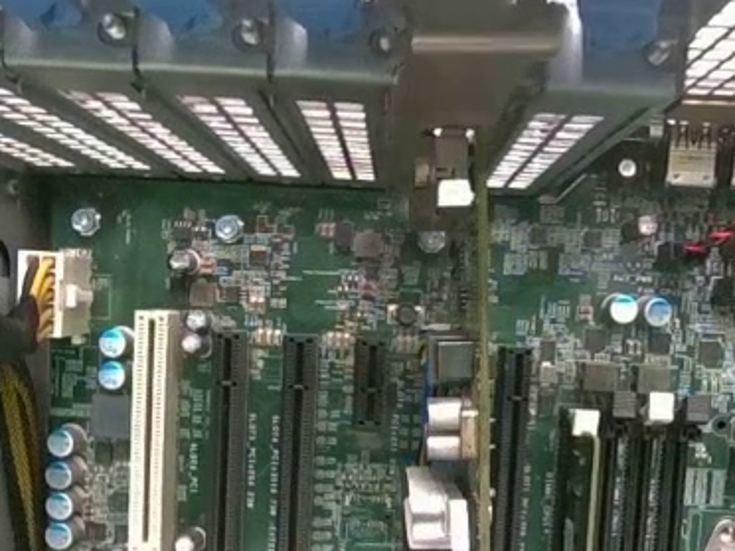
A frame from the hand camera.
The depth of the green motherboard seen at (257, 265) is 229 millimetres.
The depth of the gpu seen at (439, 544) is 129 millimetres.
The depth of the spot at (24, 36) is 122 millimetres.
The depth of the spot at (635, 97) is 122 millimetres.
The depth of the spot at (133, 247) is 231 millimetres.
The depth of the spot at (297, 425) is 225 millimetres.
